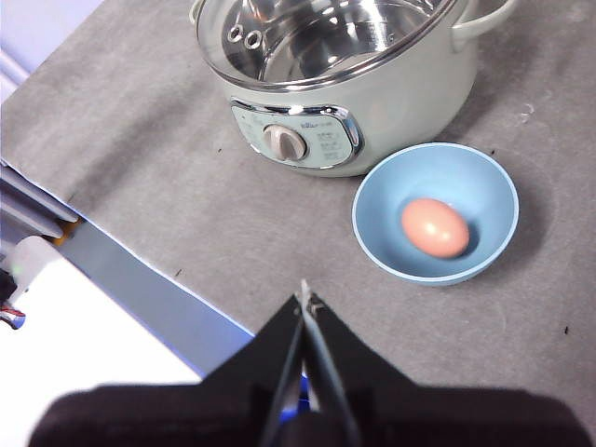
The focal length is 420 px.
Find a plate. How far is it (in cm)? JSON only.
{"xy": [382, 201], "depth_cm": 36.4}
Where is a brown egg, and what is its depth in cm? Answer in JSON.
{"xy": [434, 227], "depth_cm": 33.0}
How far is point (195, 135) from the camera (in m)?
0.53
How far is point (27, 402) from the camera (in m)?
0.42
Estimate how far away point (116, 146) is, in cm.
56.8
